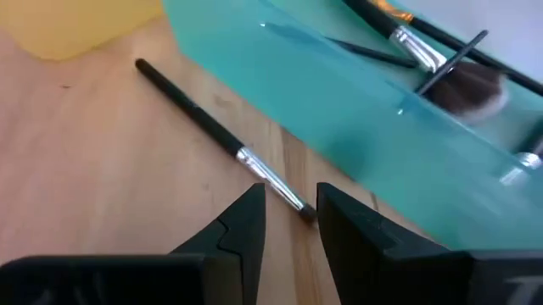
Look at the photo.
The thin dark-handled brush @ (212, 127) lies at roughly 14.3 cm from the camera.
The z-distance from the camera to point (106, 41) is 16.7 cm.
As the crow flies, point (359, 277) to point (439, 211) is 6.7 cm.
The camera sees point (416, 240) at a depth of 6.4 cm.
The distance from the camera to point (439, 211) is 11.8 cm.
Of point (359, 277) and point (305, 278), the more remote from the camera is point (305, 278).
